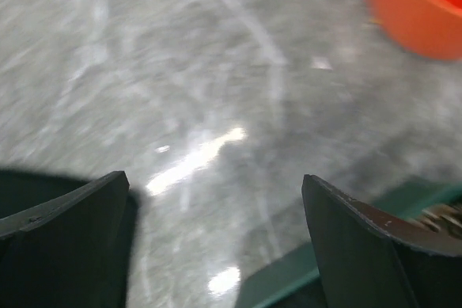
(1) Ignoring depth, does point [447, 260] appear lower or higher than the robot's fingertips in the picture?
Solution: Lower
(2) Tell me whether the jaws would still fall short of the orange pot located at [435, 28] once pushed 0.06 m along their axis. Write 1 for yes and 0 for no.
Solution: 1
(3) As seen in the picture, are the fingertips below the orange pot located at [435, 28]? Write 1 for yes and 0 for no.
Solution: 1
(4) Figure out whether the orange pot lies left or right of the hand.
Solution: Right
